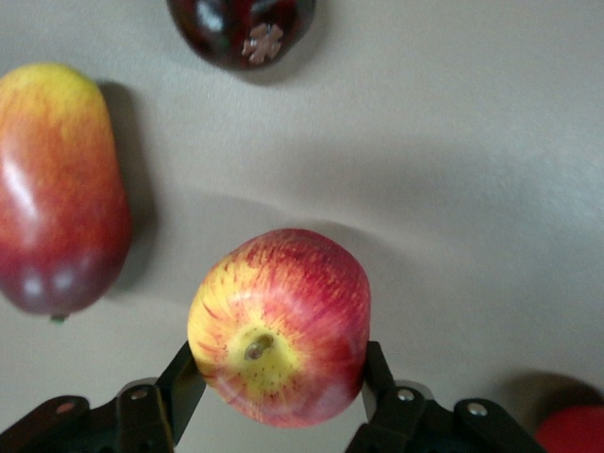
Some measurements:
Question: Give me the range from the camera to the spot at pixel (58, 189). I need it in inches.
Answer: 6.1 inches

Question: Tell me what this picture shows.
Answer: It shows a red and yellow apple-like fruit between two black gripper fingers, with a mango-like fruit and other items on a pale grey surface.

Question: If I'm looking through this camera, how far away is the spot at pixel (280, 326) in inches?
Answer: 4.8 inches

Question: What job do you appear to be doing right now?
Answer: I seem to be grasping or about to grasp a piece of fruit with my gripper.

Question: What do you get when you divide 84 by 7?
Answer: Dividing 84 by 7 gives 12.

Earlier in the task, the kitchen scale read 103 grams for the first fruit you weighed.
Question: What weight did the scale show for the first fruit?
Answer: 103 grams

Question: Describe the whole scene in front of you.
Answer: A red and yellow apple-like fruit sits between the black fingers of a gripper above a plain grey surface. A mango-like fruit lies to the left, and a shiny dark purple-brown object with a brownish star-shaped top is partly visible at the top. Part of something red shows in the bottom right corner.

